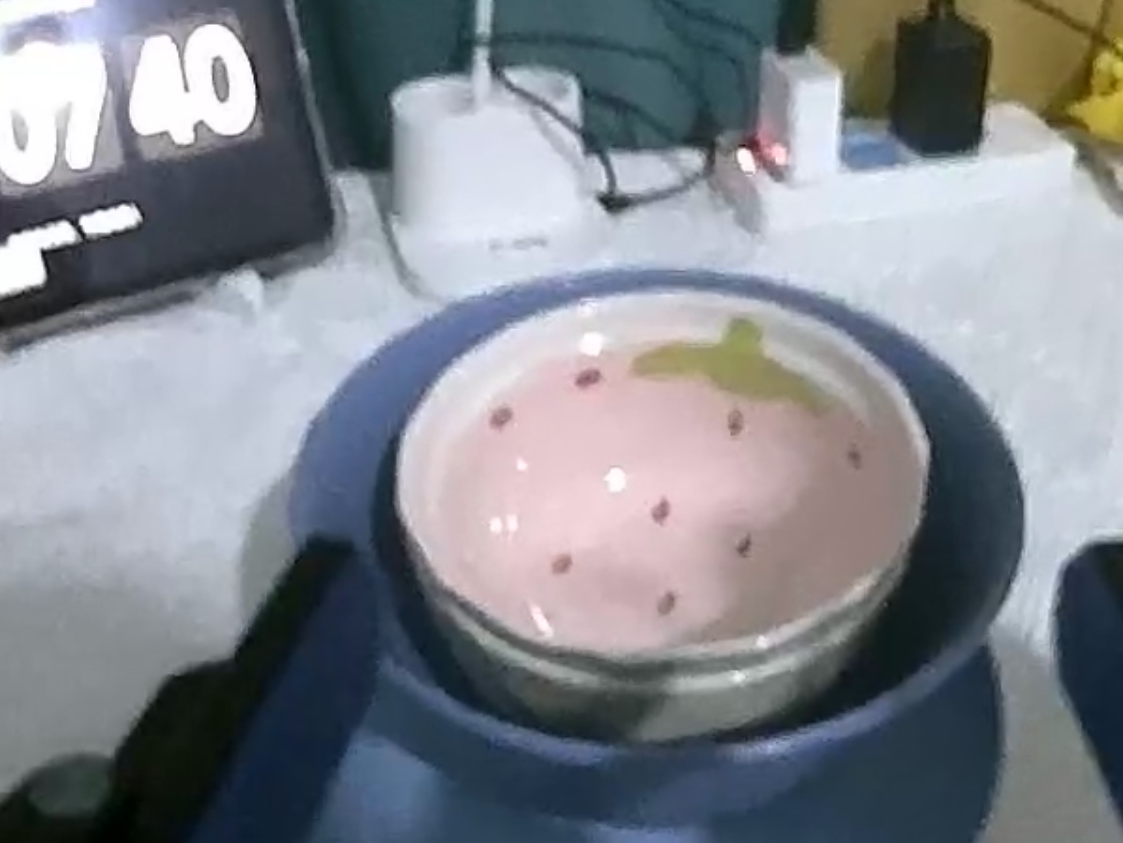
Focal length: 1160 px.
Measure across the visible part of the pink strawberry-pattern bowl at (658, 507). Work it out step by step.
Physical size ≈ 11.6 cm
Edges: (404, 534), (925, 493)
Size in pixels = √((925 − 404)² + (534 − 493)²) = 523 px
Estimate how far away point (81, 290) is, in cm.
45.5
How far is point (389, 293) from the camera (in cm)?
51.3
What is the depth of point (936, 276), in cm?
54.0
